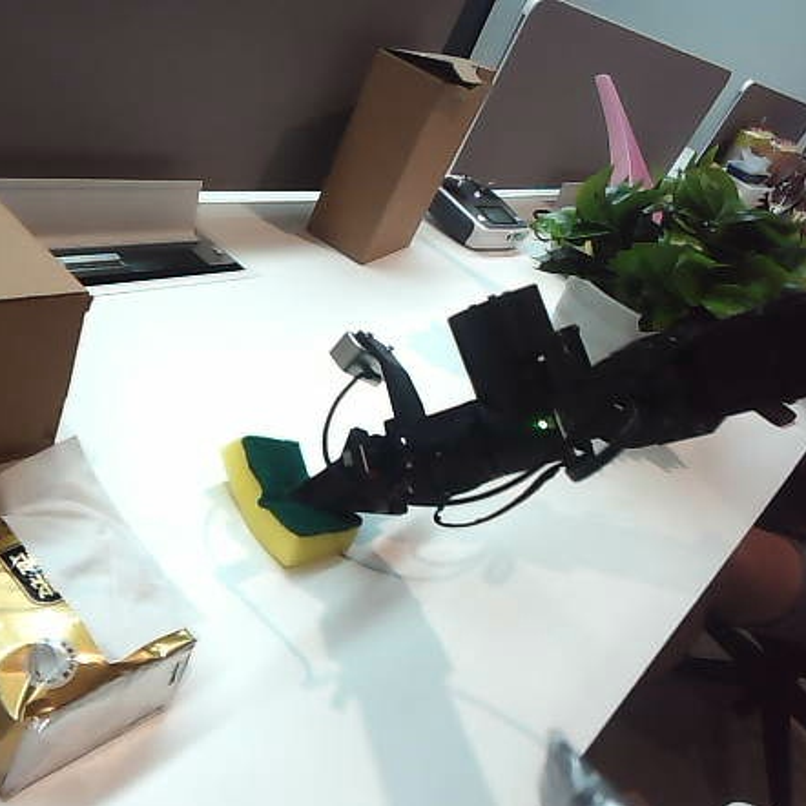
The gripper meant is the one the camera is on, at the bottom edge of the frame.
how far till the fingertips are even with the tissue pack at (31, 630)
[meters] 0.224 meters.
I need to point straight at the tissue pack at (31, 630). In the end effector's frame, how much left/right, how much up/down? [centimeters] 11.6 centimeters to the left; 18.0 centimeters down.
